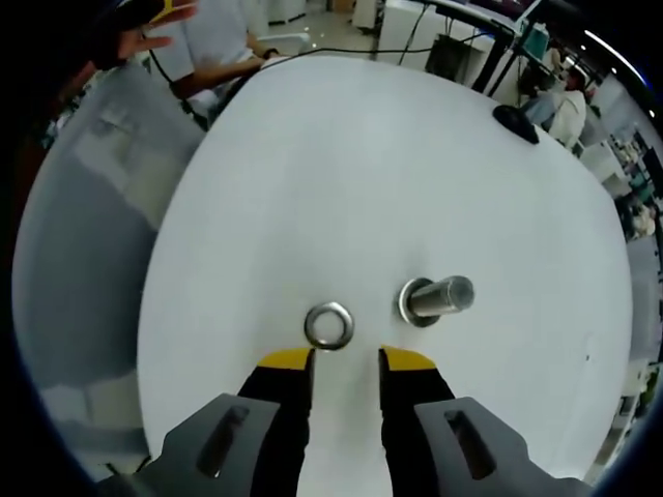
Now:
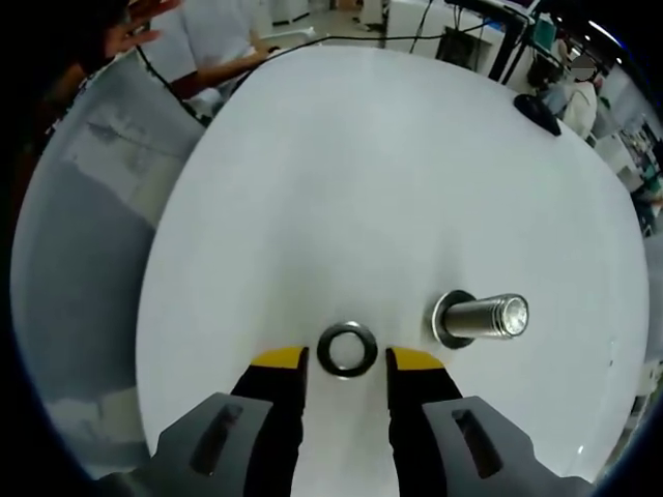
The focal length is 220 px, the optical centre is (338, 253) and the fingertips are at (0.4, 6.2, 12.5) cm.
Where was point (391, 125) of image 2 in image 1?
[376, 136]
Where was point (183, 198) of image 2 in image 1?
[186, 197]
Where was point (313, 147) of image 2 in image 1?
[305, 154]
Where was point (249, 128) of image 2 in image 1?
[248, 134]
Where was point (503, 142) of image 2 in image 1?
[480, 152]
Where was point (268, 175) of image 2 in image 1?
[265, 179]
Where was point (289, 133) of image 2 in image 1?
[284, 140]
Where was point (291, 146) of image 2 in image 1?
[286, 153]
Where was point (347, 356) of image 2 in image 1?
[328, 332]
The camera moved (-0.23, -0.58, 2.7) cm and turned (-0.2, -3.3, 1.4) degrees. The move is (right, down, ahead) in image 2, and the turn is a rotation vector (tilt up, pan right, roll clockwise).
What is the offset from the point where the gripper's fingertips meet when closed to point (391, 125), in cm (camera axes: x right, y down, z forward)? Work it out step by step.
Match in image 1: (376, 136)
Lens distortion: too large to triangulate
Depth ≈ 17.2 cm
Right of the camera ≈ 4.8 cm
Down from the camera ≈ -11.6 cm
Offset = (right, down, depth) - fingertips = (4.8, -11.6, 17.2) - (0.4, 6.2, 12.5) = (4.4, -17.8, 4.7) cm
Between the fingers? no
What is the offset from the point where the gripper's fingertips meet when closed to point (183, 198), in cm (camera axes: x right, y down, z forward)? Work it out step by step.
Match in image 1: (186, 197)
Lens distortion: noticeable, but triangulation still works here
Without the rotation = (186, 197) rotated by (0.2, 3.3, -1.4) degrees = (203, 202)
Parallax in x = 203 - 183 = 20 px
Pixels from centre = 203 - 338 = -135 px
Depth = (focal length * move right - pixels from centre * move ahead) / parallax = (220 * (-0.23) - (-135) * 2.7) / 20 = (-50.6 - (-364.5)) / 20 = 313.9 / 20 = 15.7 cm
Right of the camera ≈ -13.9 cm
Down from the camera ≈ -4.9 cm
Offset = (right, down, depth) - fingertips = (-13.9, -4.9, 15.7) - (0.4, 6.2, 12.5) = (-14.3, -11.1, 3.2) cm
Between the fingers? no
